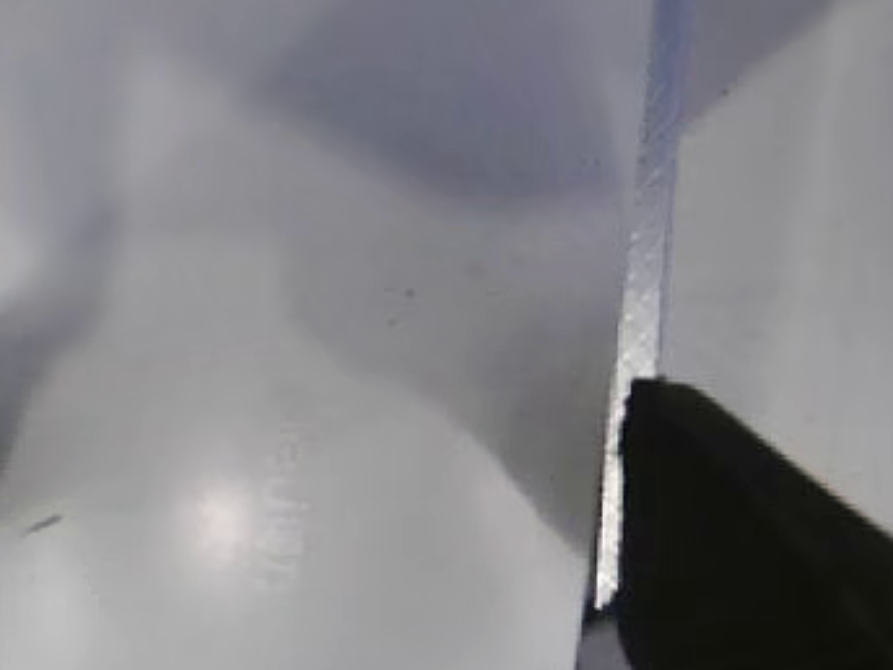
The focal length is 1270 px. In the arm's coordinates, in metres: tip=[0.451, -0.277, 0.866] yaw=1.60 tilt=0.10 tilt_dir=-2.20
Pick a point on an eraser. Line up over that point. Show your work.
Eraser: at (307, 144)
Spot straight below the gripper: (281, 400)
Offset right in the picture ≈ 0.003 m
Offset up in the picture ≈ 0.028 m
Picture right, in the arm's axes = (cos(yaw), sin(yaw)) = (cos(1.60), sin(1.60)) = (-0.029, 1.000)
Picture up, in the arm's axes = (-sin(yaw), cos(yaw)) = (-1.000, -0.029)
Move = offset right × picture right + offset up × picture up = 0.003 × (-0.029, 1.000) + 0.028 × (-1.000, -0.029) = (-0.028, 0.002) m
Goal = tip + move = (0.451, -0.277) + (-0.028, 0.002) = (0.423, -0.275) m
Distance to move = √((-0.028)² + 0.002²) = 0.028 m
Lined up to begin with (within 0.02 m)? 0.028 ≥ 0.02, so no
